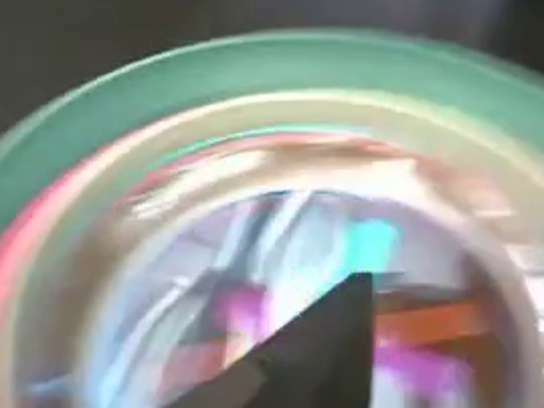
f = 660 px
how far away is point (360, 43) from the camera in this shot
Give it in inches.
11.1 inches

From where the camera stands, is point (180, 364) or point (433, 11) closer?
point (180, 364)

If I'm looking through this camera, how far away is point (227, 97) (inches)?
10.6 inches

